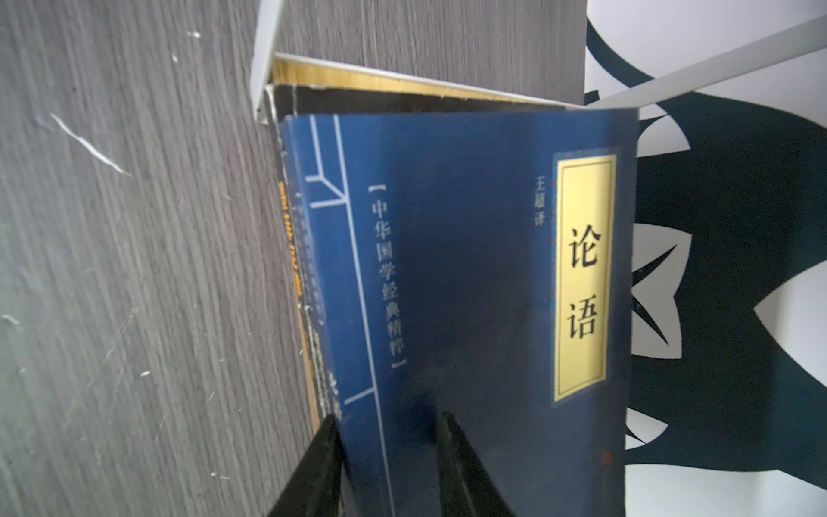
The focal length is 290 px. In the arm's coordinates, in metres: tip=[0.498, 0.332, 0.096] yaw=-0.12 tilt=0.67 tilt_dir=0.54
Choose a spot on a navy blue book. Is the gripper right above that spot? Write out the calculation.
Navy blue book: pixel (461, 221)
Spot straight below the gripper: (392, 427)
Error right in the picture ~ 0.019 m
Error up in the picture ~ 0.062 m
Picture right, in the arm's axes = (cos(yaw), sin(yaw)) = (cos(-0.12), sin(-0.12)) = (0.993, -0.120)
Picture up, in the arm's axes = (-sin(yaw), cos(yaw)) = (0.120, 0.993)
Move = error right * picture right + error up * picture up = 0.019 * (0.993, -0.120) + 0.062 * (0.120, 0.993) = (0.026, 0.059) m
Target = tip + move = (0.498, 0.332) + (0.026, 0.059) = (0.524, 0.391) m
Distance to move = sqrt(0.026**2 + 0.059**2) = 0.064 m
Lined up (within 0.02 m)? 0.064 >= 0.02, so no
